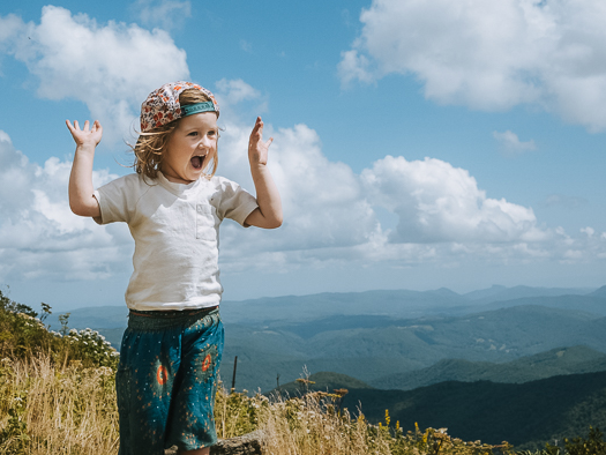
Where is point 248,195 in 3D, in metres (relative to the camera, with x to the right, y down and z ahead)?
(-0.33, -0.19, 3.79)

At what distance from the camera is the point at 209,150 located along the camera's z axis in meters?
3.66

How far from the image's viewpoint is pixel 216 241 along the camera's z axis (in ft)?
12.0

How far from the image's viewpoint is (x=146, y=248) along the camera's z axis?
346 centimetres

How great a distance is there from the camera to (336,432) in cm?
676

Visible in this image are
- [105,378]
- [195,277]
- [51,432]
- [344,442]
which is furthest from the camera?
[105,378]

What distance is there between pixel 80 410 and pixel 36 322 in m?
5.45

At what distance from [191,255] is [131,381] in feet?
2.30

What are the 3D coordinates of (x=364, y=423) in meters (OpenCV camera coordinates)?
(0.59, 2.01, 7.36)

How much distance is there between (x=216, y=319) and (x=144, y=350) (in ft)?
1.53

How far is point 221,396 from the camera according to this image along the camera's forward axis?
289 inches

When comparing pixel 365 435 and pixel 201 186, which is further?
pixel 365 435

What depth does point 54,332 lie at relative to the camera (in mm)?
11174

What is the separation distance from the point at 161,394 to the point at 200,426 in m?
0.26

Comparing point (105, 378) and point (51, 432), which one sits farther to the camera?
point (105, 378)

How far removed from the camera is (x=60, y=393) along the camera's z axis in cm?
631

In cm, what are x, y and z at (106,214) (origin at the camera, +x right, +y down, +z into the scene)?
(-105, -7, 344)

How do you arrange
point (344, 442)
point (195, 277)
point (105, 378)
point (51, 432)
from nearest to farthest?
point (195, 277) < point (51, 432) < point (344, 442) < point (105, 378)

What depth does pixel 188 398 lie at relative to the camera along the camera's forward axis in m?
3.46

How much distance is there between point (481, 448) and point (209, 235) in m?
5.14

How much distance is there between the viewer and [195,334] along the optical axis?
3.50 meters

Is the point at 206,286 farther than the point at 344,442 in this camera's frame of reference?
No

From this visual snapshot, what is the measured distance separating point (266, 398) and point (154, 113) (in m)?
4.86
